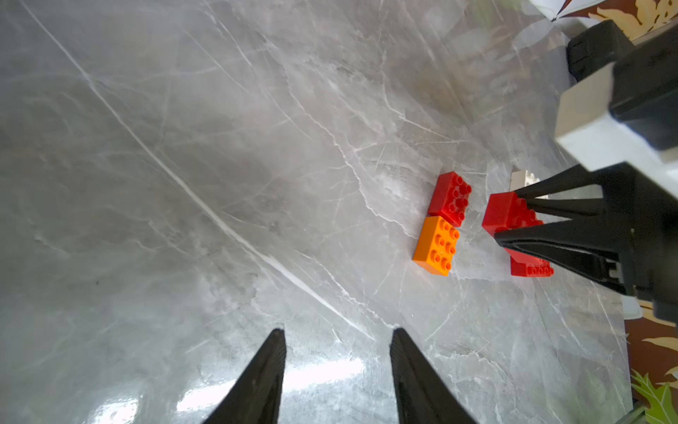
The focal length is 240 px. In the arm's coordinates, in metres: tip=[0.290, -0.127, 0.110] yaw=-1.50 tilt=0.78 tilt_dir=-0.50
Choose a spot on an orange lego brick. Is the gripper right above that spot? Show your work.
Orange lego brick: at (436, 246)
Going straight down, the gripper lands at: (276, 301)
Offset right in the picture ≈ 0.151 m
Offset up in the picture ≈ 0.039 m
Picture right, in the arm's axes = (cos(yaw), sin(yaw)) = (cos(-1.50), sin(-1.50)) = (0.071, -0.997)
Picture up, in the arm's axes = (-sin(yaw), cos(yaw)) = (0.997, 0.071)
Move = offset right · picture right + offset up · picture up = 0.151 · (0.071, -0.997) + 0.039 · (0.997, 0.071) = (0.050, -0.148) m
Goal = tip + move = (0.290, -0.127) + (0.050, -0.148) = (0.340, -0.275) m
Distance to move = √(0.050² + (-0.148)²) = 0.156 m
Lined up (within 0.02 m)? 0.156 ≥ 0.02, so no
